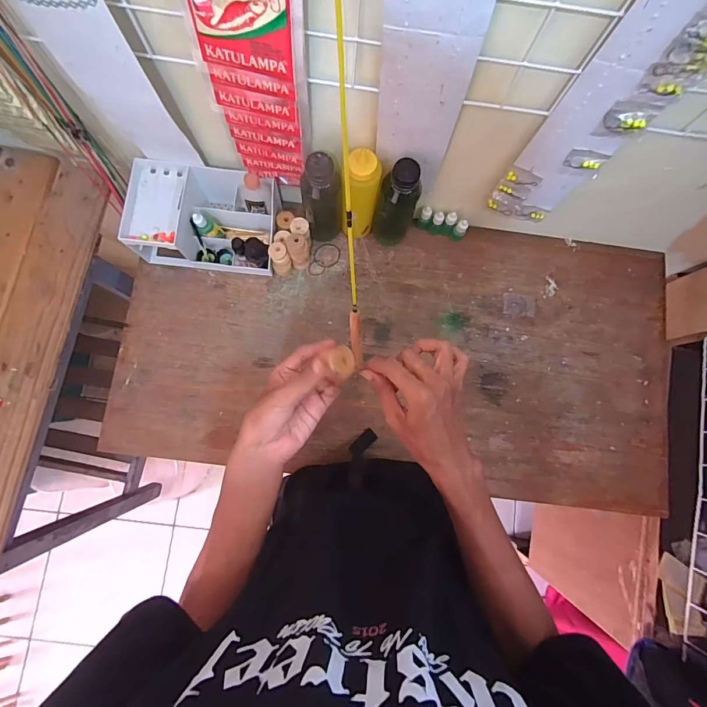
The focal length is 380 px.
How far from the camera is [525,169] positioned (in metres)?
0.539

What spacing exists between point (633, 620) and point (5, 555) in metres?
1.134

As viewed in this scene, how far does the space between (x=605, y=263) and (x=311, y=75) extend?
2.043 feet

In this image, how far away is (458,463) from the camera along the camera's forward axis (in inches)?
15.34

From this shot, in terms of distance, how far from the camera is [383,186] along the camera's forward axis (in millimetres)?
584

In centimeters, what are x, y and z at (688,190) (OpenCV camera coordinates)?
(49.5, -24.1, 56.4)

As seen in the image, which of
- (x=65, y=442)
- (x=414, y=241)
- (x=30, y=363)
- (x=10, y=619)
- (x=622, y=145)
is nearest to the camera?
(x=622, y=145)

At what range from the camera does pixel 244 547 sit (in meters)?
0.389

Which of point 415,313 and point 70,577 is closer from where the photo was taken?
point 415,313

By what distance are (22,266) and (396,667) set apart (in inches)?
29.16

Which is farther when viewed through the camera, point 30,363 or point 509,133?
point 30,363

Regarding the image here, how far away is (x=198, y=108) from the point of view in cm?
53.9

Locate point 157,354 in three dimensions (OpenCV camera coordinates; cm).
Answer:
(-34.4, 0.3, 67.0)

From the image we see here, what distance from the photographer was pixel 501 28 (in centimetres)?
36.8

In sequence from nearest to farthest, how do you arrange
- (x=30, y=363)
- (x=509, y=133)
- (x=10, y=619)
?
1. (x=509, y=133)
2. (x=30, y=363)
3. (x=10, y=619)

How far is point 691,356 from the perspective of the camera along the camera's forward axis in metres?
0.736

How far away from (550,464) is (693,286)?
466mm

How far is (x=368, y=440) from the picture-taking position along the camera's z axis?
25.62 inches

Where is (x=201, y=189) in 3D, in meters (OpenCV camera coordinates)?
(-0.272, -0.294, 0.686)

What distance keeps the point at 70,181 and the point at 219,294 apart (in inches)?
11.51

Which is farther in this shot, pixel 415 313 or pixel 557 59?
pixel 415 313

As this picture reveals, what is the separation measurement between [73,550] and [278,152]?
1.509 m

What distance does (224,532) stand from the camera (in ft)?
1.273
